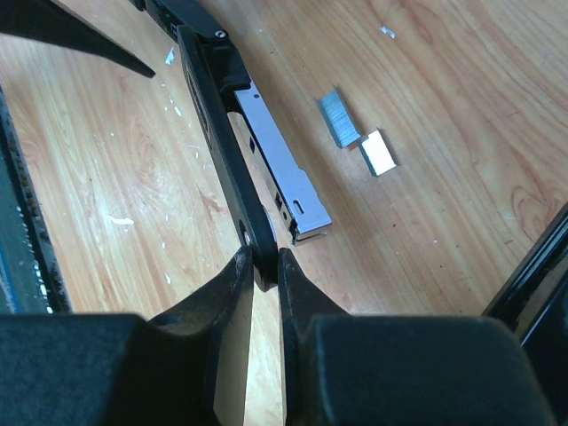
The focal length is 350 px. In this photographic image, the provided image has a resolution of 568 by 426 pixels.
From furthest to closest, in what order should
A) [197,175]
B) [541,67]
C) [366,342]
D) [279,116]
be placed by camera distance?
[197,175] > [279,116] > [541,67] > [366,342]

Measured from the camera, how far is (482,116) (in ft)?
0.51

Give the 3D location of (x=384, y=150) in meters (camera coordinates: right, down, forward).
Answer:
(0.053, -0.031, 0.176)

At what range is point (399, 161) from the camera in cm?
17.5

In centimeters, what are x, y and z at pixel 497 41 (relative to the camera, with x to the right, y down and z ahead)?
(9.6, -7.6, 15.3)

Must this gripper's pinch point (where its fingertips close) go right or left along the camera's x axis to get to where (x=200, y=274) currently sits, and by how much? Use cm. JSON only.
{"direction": "left", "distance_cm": 5.1}

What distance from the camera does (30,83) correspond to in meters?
0.36

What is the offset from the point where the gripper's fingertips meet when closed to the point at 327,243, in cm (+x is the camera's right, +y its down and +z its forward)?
(3.3, -0.1, 4.7)

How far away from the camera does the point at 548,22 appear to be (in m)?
0.14

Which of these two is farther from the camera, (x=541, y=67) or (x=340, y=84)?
(x=340, y=84)

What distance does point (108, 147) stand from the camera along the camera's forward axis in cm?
29.5

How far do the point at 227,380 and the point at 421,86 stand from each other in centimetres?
15.8

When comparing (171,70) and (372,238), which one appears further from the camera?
(171,70)

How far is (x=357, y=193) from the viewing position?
0.19 metres

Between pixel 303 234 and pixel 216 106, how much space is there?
76 mm

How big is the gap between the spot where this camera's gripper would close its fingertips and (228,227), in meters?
0.09

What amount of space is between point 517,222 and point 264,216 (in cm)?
11.1

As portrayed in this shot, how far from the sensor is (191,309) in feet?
0.27

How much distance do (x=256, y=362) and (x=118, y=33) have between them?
281 millimetres

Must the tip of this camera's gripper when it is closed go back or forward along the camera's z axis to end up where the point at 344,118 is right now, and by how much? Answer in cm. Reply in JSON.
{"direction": "forward", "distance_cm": 3.4}

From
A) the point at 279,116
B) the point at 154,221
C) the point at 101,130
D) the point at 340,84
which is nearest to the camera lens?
the point at 340,84

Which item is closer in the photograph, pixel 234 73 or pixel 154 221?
pixel 234 73

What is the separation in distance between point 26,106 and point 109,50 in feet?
0.89

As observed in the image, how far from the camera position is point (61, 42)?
150 millimetres

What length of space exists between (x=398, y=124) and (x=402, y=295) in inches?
3.44

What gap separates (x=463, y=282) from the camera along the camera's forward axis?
162mm

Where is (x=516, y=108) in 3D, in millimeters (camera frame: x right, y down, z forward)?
(103, -45, 150)
